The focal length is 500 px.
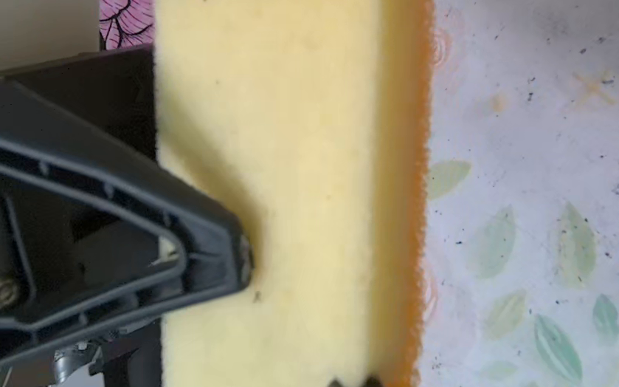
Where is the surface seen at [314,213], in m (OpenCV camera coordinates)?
(0.001, 0.003, 0.091)

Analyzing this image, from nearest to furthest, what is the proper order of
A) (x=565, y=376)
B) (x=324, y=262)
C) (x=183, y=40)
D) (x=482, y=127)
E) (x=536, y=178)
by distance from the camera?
1. (x=324, y=262)
2. (x=183, y=40)
3. (x=565, y=376)
4. (x=536, y=178)
5. (x=482, y=127)

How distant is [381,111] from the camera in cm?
8.1

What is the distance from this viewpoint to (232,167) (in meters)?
0.11

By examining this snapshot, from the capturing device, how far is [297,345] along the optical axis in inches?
3.86

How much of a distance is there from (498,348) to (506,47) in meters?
0.19

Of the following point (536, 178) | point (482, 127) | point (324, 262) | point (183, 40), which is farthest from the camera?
point (482, 127)

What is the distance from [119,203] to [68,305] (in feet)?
0.10

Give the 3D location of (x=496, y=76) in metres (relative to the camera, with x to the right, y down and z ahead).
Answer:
(0.134, -0.077, 0.335)

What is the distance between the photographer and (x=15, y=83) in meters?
0.13

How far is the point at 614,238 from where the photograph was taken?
0.856 ft

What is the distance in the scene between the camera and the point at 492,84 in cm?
33.8

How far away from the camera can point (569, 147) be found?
11.28 inches

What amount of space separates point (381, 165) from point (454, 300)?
0.28 m

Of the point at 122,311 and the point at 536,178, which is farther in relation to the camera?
the point at 536,178

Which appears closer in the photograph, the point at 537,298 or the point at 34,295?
the point at 34,295

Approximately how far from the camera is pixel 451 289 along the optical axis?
339mm

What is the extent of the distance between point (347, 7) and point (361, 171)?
2.6cm

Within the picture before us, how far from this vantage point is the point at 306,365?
0.10 meters

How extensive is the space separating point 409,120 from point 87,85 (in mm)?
105

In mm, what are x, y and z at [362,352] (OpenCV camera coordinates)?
(9, 25, 88)

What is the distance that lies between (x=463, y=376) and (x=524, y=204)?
10.7 cm

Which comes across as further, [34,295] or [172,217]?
[34,295]
